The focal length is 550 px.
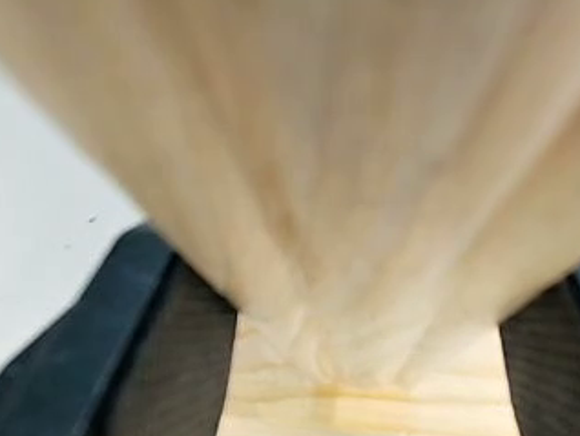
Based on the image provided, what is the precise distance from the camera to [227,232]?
0.069m

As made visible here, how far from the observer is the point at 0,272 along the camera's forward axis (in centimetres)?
23.0

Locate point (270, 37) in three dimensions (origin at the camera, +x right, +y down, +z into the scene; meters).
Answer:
(-0.002, -0.017, 0.052)

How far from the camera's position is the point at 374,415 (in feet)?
0.651

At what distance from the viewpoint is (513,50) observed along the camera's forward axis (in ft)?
0.159

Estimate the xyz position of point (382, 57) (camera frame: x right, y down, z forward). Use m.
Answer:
(0.009, -0.015, 0.051)

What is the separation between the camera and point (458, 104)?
0.053m

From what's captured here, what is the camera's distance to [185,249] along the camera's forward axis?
0.073m

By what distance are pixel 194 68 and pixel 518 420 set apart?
0.064 metres

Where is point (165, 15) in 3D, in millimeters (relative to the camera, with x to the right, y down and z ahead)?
(-11, -19, 52)

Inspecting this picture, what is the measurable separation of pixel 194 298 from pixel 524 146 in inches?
1.72

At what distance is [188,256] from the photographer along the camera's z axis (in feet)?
0.241

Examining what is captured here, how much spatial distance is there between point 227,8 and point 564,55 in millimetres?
31

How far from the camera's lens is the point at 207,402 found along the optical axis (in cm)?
7.8

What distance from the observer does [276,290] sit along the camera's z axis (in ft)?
0.258
